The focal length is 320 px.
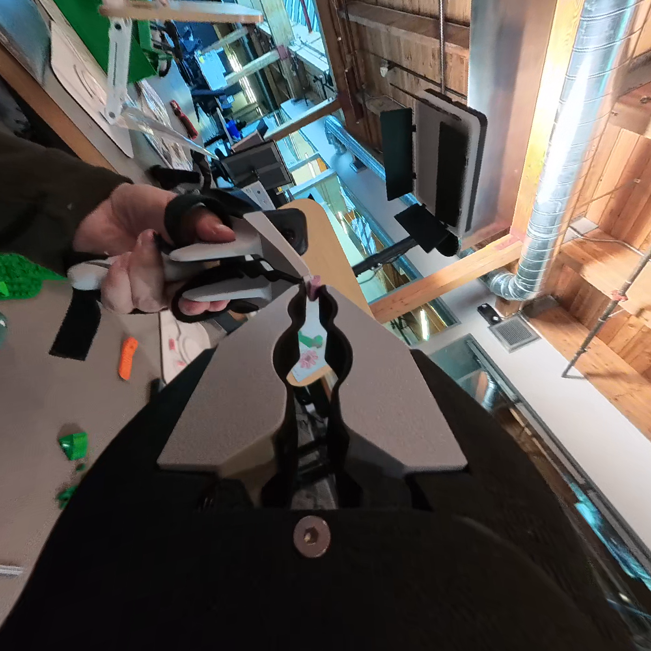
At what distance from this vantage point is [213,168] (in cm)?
168.2

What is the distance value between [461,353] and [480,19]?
137.77 inches

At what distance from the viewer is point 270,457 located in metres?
0.071

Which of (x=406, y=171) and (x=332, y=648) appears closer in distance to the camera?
(x=332, y=648)

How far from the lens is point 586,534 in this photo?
338.2cm

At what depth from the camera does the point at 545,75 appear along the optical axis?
205.0 centimetres

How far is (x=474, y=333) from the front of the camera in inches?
162.73

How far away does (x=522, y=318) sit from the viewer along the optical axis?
13.096 ft

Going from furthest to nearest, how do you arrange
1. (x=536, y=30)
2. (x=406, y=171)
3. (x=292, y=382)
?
(x=536, y=30) → (x=406, y=171) → (x=292, y=382)

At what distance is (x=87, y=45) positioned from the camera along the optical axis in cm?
65.8

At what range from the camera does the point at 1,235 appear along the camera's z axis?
7.67 inches

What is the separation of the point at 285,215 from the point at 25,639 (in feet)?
0.934

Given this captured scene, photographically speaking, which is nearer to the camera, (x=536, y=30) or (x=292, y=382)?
(x=292, y=382)

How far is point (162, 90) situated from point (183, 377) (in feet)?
5.411

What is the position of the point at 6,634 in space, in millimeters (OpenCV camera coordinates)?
(-44, 43, 44)

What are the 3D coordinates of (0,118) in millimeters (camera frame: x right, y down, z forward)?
(-463, -294, 426)

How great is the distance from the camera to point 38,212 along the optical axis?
0.193 metres

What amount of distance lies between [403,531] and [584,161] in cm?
264.9

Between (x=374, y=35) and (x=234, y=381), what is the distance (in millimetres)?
6489

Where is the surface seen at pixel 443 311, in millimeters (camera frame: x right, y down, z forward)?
(1652, -204, 4541)

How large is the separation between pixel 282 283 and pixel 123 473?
0.124 m

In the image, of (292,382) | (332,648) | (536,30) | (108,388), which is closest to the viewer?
(332,648)

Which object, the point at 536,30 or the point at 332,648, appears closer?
the point at 332,648
